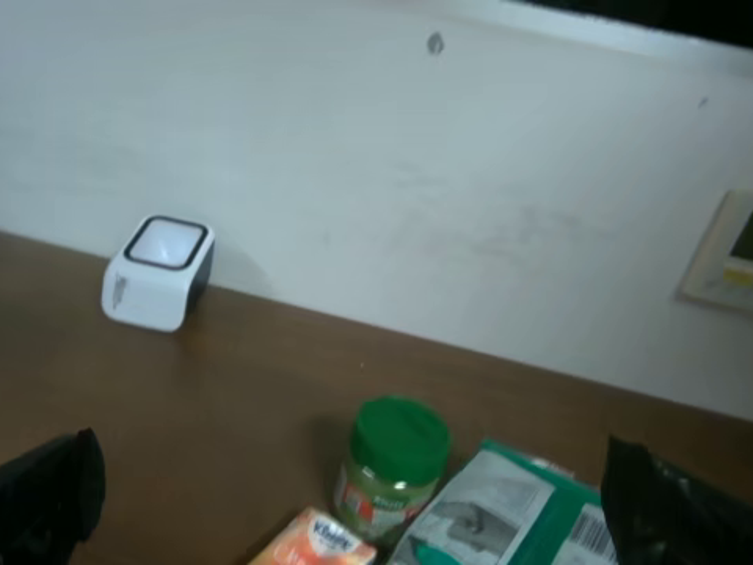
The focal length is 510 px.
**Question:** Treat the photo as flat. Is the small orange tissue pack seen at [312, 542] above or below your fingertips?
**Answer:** below

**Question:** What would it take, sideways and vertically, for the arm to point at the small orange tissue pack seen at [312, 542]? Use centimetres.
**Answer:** left by 1.9 centimetres, down by 20.8 centimetres

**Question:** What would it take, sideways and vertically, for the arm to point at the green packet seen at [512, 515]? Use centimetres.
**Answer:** right by 11.0 centimetres, down by 20.5 centimetres

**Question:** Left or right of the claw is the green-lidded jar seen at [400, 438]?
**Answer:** right

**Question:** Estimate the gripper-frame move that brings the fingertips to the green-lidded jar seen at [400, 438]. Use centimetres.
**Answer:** right by 3.7 centimetres, down by 16.0 centimetres, forward by 18.8 centimetres

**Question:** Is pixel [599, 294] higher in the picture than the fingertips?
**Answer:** yes

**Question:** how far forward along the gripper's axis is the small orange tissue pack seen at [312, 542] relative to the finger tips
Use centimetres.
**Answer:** approximately 14.8 centimetres

